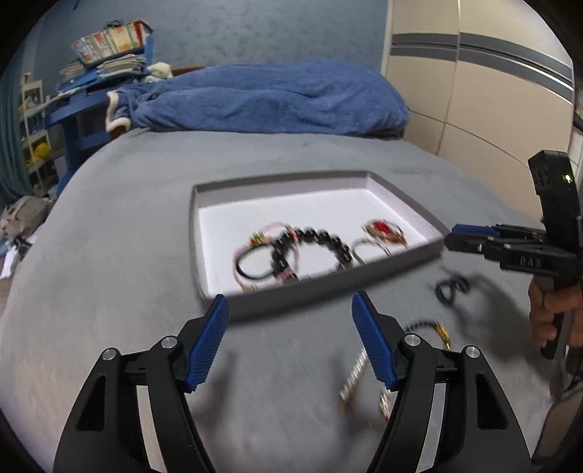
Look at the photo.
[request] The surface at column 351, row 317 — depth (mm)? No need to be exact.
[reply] 178
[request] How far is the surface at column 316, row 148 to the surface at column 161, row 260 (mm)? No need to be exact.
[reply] 531
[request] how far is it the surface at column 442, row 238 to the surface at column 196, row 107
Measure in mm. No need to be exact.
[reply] 928
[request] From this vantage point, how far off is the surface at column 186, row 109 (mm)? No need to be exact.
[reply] 715
